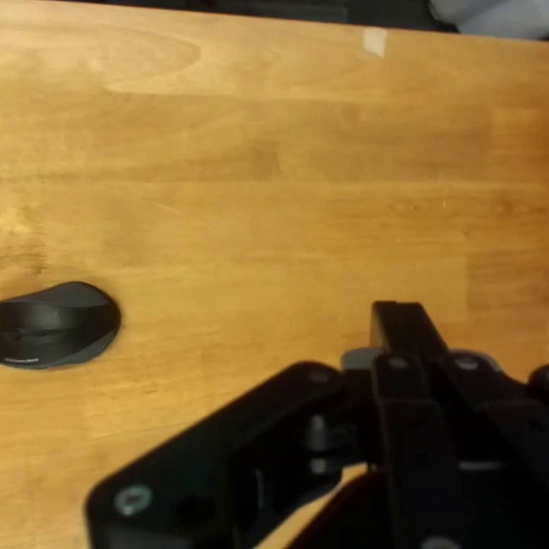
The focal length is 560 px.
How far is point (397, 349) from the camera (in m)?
0.137
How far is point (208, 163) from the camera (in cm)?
51.4
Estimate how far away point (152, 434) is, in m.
0.524
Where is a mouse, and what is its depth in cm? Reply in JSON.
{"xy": [52, 325], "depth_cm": 45.4}
